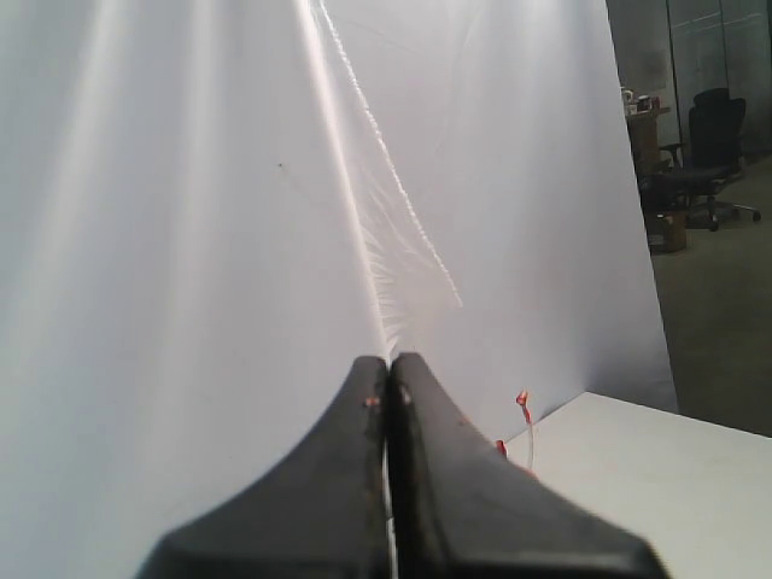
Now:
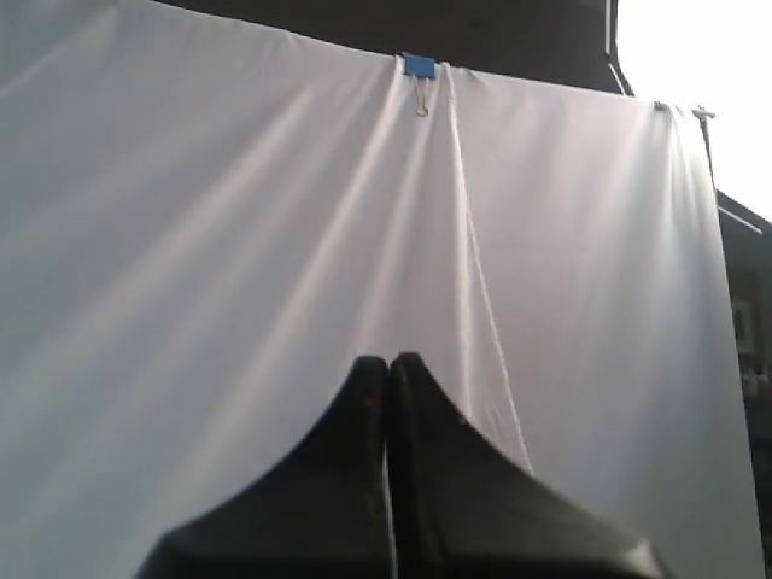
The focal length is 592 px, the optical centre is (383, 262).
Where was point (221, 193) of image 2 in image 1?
out of view
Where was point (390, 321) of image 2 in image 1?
[235, 124]
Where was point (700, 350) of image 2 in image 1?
[585, 90]
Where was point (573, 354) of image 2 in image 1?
[459, 122]
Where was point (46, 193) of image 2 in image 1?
out of view
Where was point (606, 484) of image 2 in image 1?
[509, 252]
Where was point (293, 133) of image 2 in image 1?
out of view
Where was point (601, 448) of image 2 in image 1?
[500, 217]
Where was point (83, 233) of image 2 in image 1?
out of view
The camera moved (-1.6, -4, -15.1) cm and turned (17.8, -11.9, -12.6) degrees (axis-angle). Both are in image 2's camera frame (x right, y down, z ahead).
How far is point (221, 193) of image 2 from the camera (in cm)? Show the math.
In image 1: out of view, so can't triangulate
Depth ≈ 71.1 cm
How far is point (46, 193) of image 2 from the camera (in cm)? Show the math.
In image 1: out of view, so can't triangulate
Depth ≈ 65.1 cm
